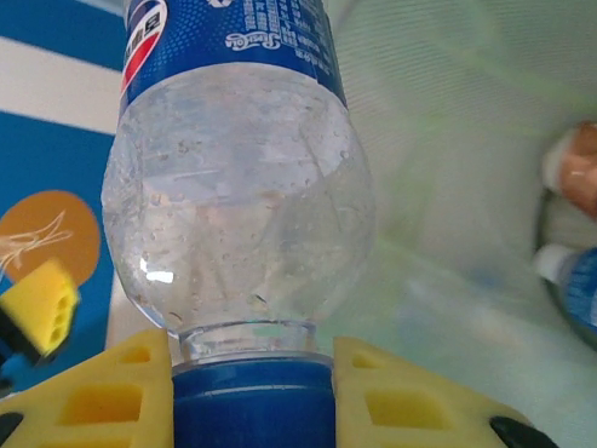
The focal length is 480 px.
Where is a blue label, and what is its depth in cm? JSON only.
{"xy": [223, 3], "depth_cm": 10.1}
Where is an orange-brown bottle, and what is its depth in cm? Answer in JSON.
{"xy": [592, 166], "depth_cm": 32.9}
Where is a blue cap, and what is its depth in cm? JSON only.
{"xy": [253, 418], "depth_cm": 6.9}
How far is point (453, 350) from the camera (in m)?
0.262
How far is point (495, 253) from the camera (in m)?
0.346
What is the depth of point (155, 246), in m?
0.082
